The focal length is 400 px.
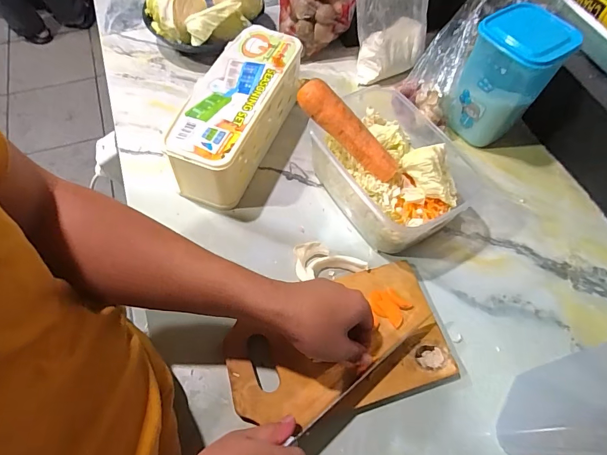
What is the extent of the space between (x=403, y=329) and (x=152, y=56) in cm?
57.0

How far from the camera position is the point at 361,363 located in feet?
1.34

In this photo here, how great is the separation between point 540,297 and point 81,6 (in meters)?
2.36

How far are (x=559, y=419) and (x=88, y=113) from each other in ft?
6.50

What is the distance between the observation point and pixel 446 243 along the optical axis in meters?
0.51

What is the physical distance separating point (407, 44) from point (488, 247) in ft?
1.07

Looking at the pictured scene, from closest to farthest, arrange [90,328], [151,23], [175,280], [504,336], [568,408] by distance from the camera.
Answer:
[90,328], [175,280], [568,408], [504,336], [151,23]

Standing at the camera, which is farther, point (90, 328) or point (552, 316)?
point (552, 316)

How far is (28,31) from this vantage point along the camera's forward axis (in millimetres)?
1918

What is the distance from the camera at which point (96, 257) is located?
314 millimetres

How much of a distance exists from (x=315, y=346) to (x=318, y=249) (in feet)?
0.48

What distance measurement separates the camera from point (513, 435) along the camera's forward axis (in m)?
0.40

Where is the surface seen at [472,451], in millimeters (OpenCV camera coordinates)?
(162, 218, 398)

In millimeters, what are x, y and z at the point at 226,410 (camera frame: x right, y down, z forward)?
(-78, 185, 400)

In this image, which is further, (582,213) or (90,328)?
(582,213)

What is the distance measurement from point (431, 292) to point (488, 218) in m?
0.14

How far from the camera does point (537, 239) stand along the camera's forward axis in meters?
0.52

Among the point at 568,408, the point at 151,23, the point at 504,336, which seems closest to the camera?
the point at 568,408

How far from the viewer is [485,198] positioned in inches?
21.57

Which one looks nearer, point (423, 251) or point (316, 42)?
point (423, 251)

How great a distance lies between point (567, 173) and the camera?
588mm

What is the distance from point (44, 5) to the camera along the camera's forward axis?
1.91 metres

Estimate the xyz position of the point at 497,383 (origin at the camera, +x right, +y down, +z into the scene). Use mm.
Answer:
(203, 163, 433)
